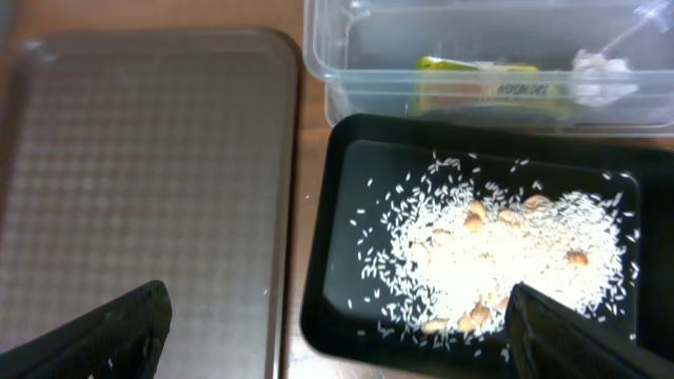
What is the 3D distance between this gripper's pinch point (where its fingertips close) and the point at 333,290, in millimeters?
205

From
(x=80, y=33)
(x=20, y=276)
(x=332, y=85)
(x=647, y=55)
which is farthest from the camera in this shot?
(x=80, y=33)

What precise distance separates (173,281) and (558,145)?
343mm

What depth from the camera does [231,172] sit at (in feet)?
1.042

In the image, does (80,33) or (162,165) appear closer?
(162,165)

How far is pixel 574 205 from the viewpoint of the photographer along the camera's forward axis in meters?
0.281

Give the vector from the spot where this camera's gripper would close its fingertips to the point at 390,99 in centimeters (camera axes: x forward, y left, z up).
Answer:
(16.0, -4.2, 10.1)

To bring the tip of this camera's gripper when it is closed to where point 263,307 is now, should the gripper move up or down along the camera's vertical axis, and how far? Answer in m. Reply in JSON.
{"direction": "down", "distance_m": 0.070}

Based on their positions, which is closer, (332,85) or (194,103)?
(332,85)

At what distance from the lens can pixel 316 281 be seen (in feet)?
0.929

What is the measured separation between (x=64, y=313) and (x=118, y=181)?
0.130 meters

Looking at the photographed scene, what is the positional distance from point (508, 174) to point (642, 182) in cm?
10.3

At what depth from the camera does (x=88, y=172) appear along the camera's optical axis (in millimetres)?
331

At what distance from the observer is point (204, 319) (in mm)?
300

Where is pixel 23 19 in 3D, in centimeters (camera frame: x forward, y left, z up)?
(36.7, 33.5, 18.2)

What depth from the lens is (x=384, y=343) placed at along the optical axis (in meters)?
0.280

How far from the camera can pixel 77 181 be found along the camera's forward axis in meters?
0.331

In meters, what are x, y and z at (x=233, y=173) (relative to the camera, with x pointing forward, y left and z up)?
(0.317, 0.093, 0.014)

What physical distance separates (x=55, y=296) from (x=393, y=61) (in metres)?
0.381

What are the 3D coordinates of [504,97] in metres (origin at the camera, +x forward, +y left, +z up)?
(0.252, -0.127, 0.067)

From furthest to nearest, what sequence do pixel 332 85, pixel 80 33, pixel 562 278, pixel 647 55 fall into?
1. pixel 80 33
2. pixel 647 55
3. pixel 562 278
4. pixel 332 85

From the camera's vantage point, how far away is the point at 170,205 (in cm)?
31.9

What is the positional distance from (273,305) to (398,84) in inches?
8.17

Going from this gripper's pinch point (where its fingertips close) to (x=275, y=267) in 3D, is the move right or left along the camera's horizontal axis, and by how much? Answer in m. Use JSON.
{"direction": "left", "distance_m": 0.051}

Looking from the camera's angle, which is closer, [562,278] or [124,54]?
[562,278]

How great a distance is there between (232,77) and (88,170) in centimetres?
16.7

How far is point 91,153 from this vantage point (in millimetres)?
334
